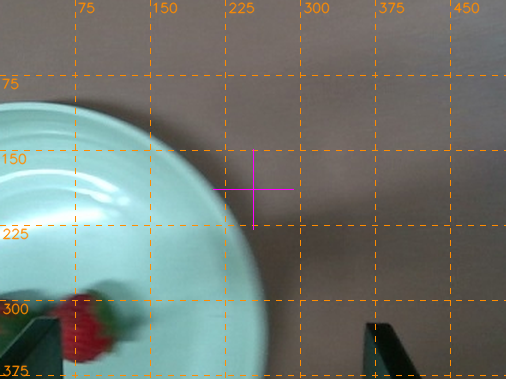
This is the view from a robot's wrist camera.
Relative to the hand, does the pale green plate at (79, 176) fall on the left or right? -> Left
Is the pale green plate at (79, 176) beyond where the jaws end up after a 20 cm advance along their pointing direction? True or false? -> False
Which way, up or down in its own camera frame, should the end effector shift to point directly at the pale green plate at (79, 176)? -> Up
